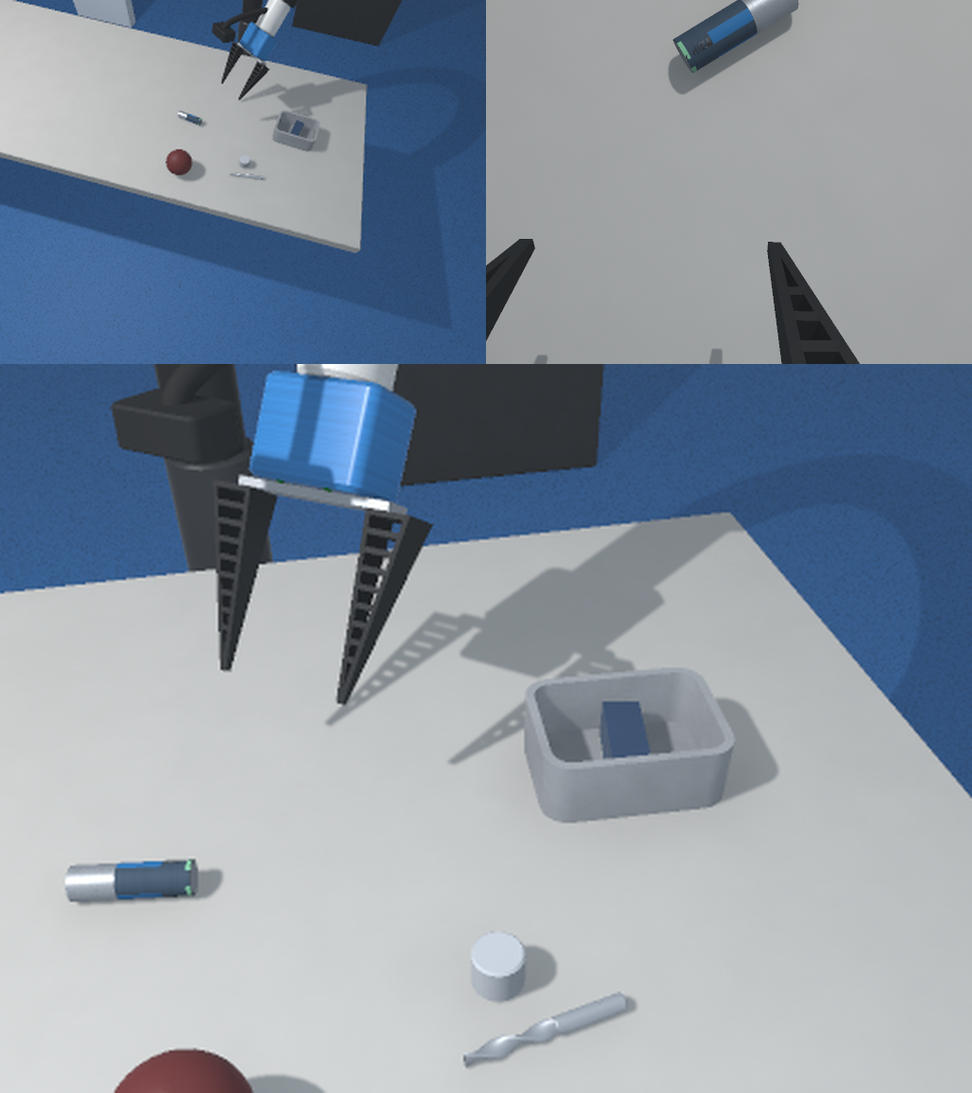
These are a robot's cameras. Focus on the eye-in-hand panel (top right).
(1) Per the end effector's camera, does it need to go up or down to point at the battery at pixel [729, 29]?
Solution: Head up to aim at the battery at pixel [729, 29].
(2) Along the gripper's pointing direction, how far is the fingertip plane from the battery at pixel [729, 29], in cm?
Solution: Still 11.3 cm.
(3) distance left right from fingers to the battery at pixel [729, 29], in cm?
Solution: Estimate: 3.0 cm right.
